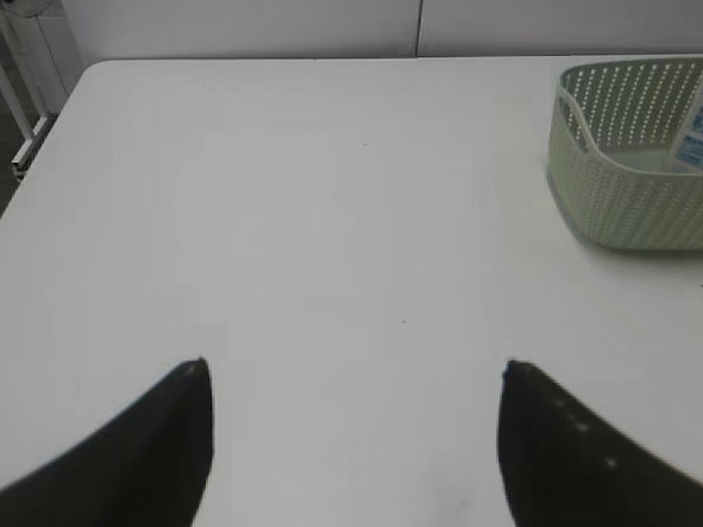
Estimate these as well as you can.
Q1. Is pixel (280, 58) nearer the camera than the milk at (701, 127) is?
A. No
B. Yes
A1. A

